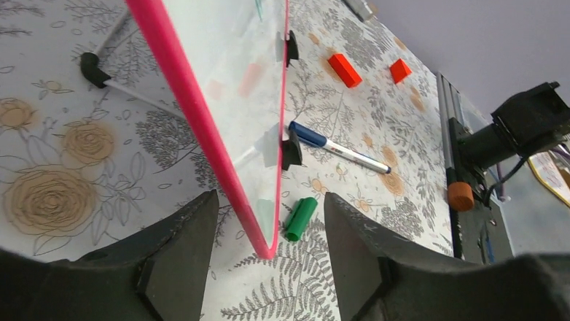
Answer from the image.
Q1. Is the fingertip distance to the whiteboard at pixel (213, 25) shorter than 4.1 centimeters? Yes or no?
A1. no

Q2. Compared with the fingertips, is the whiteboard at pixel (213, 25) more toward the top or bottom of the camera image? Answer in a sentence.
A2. The whiteboard at pixel (213, 25) is nearer the top of the camera image than the fingertips.

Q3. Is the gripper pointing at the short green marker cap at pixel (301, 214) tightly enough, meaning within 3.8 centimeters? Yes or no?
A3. no

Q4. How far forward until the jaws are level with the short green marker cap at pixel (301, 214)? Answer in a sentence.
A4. Along the tool axis, the short green marker cap at pixel (301, 214) sits beyond the tool tip by 4.2 centimeters.

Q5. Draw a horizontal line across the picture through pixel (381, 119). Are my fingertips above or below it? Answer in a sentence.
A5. In the picture, the fingertips are below pixel (381, 119).

